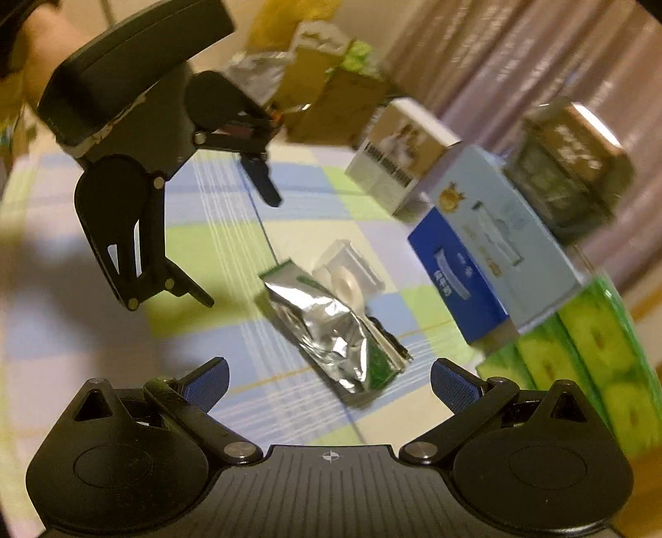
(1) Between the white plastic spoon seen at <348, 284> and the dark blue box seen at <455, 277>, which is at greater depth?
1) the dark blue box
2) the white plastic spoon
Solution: 1
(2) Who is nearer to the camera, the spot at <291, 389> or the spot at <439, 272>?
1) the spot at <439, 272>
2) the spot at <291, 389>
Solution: 2
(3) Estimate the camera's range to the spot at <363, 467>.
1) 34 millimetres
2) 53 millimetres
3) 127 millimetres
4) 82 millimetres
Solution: 2
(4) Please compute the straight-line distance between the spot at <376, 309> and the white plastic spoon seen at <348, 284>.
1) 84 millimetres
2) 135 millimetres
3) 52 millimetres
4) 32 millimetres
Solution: 1
